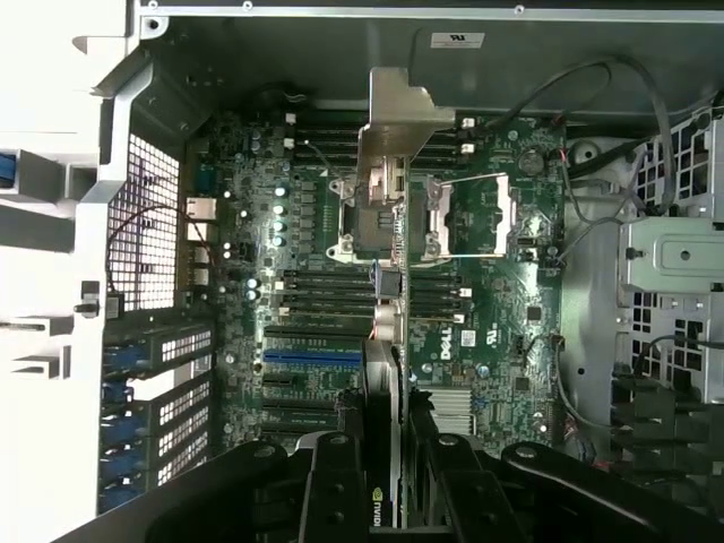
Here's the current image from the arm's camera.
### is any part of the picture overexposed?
yes, the left edge is washed out to bright white.

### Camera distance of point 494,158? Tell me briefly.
Close to 14.4 inches.

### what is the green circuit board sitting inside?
it's inside a grey metal computer case.

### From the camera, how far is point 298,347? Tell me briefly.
Roughly 14.6 inches from the viewpoint.

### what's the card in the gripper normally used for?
rendering graphics

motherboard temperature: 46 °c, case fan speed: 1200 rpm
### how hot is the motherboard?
the motherboard is at 46 °c.

